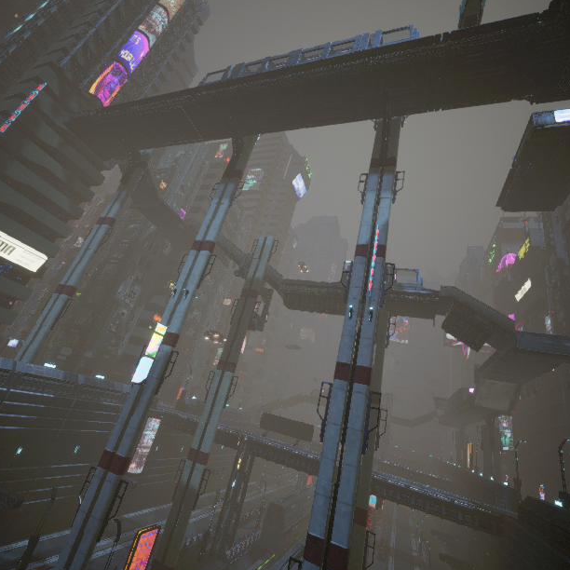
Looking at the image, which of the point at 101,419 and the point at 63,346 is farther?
the point at 63,346

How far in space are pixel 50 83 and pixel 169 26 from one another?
27.8 m

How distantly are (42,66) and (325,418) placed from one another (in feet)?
169

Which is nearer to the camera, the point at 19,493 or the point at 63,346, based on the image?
the point at 19,493

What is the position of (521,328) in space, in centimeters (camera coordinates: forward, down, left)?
(5113, 746, -4095)

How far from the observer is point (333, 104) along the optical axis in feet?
87.2

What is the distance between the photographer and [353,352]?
19.7 meters

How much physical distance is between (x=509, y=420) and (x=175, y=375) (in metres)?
67.0

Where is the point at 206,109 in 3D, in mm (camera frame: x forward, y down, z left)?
(30356, -18005, 8038)

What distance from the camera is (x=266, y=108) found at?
1125 inches

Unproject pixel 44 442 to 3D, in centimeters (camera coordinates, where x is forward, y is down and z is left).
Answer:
(2832, 1464, 2235)

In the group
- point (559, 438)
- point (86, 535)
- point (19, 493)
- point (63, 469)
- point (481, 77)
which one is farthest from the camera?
point (559, 438)

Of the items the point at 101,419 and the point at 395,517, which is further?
the point at 395,517

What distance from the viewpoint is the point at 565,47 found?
19144 mm

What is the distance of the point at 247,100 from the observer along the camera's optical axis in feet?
92.8

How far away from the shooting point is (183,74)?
60.2 m

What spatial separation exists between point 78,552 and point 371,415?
73.8 feet

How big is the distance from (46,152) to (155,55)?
25.8m

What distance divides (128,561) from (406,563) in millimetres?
42106

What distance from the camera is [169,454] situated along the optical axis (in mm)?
43501

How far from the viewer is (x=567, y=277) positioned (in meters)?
40.2

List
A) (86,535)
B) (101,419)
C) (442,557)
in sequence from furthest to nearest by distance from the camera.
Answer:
(442,557), (101,419), (86,535)

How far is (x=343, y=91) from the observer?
83.1ft
